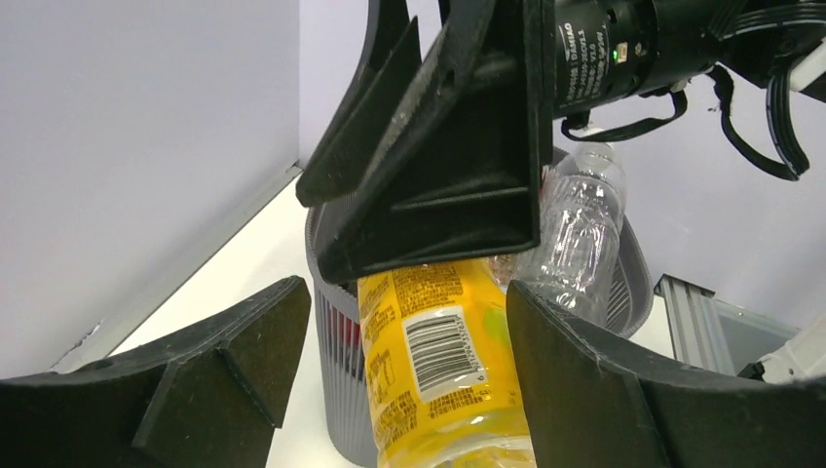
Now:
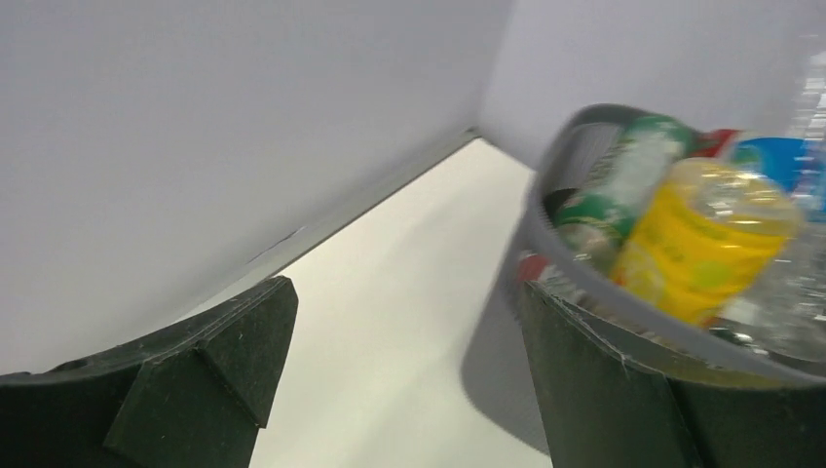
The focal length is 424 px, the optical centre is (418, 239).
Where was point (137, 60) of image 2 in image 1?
out of view
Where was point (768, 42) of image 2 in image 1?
hidden
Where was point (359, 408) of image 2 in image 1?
out of view
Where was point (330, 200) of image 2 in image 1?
[133, 281]
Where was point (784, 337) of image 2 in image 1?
hidden
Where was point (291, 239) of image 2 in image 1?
[87, 341]
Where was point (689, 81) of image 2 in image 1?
hidden
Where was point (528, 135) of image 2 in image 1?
hidden
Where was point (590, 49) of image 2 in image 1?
hidden
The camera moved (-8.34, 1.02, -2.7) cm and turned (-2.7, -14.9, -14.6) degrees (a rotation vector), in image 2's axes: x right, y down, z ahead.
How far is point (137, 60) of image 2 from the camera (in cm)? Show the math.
In image 1: out of view, so can't triangulate
Depth ~ 32.8 cm
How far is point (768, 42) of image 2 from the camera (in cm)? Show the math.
In image 1: hidden, so can't triangulate
Depth ~ 55.5 cm
